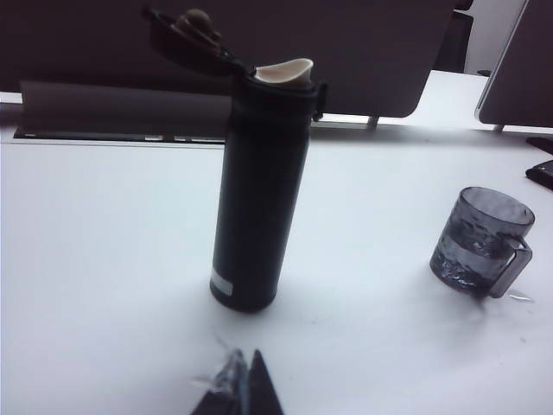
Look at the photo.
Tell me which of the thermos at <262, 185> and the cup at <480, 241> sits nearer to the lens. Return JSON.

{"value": "thermos"}

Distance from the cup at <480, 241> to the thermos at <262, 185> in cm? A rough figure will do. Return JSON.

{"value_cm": 25}

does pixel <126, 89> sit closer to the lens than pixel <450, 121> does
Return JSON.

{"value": true}

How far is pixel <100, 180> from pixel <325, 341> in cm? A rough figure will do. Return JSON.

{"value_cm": 34}

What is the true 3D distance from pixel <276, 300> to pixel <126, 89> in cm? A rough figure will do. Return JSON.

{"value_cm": 46}

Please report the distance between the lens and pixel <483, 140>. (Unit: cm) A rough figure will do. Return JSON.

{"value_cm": 95}

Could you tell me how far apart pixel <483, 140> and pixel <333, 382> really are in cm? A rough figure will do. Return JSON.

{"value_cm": 83}

